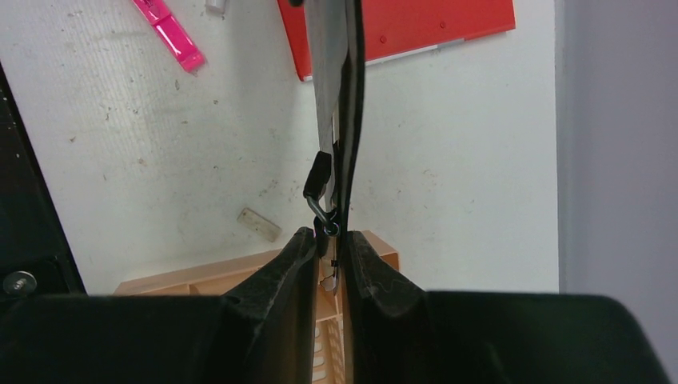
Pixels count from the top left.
Operator: Estimate how far from the lens the spot at pixel (440,24) is.
(A) 450 mm
(B) 857 mm
Robot: (A) 450 mm
Operator: distance camera the spot at pixel (606,37)
(A) 248 mm
(B) 176 mm
(C) 350 mm
(D) 493 mm
Robot: (D) 493 mm
Operator: I'd like to know which is nearer the camera: the spot at pixel (136,55) or the spot at pixel (487,124).
(A) the spot at pixel (136,55)
(B) the spot at pixel (487,124)
Robot: (A) the spot at pixel (136,55)
Operator: How much distance separates the camera from the spot at pixel (117,178)?
(A) 392 mm
(B) 800 mm
(C) 1634 mm
(D) 3335 mm
Robot: (A) 392 mm
